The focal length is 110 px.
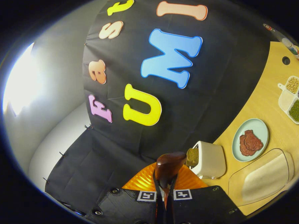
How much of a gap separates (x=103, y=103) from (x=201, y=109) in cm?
79.4

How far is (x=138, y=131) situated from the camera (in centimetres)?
85.4

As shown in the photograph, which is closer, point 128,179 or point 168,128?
point 168,128

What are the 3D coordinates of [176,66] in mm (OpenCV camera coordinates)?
(136, -277, 502)

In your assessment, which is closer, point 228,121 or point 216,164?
point 216,164

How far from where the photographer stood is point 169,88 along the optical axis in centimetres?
59.9

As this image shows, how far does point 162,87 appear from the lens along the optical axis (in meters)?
0.61

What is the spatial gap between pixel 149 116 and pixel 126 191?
703mm

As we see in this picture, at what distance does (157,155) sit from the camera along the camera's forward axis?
875mm

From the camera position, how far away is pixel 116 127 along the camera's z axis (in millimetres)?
924

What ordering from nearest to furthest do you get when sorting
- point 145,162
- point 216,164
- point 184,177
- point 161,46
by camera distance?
point 184,177 < point 216,164 < point 161,46 < point 145,162

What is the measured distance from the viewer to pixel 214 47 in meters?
0.36

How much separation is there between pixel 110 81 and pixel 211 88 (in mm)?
697

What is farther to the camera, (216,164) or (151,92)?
(151,92)

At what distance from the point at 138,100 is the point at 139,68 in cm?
25.3

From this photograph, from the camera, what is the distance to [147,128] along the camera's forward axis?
2.664 feet

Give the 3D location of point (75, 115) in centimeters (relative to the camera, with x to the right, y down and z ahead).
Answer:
(-175.3, 6.3, 205.9)

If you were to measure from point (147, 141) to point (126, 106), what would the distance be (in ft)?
1.20

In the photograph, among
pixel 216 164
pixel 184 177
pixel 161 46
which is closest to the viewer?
pixel 184 177

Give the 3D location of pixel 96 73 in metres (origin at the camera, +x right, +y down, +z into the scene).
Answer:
(-0.464, -0.372, 0.785)

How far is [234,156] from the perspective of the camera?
12.05 inches

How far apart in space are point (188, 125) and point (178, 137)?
0.14 meters

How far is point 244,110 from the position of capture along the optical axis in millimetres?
406
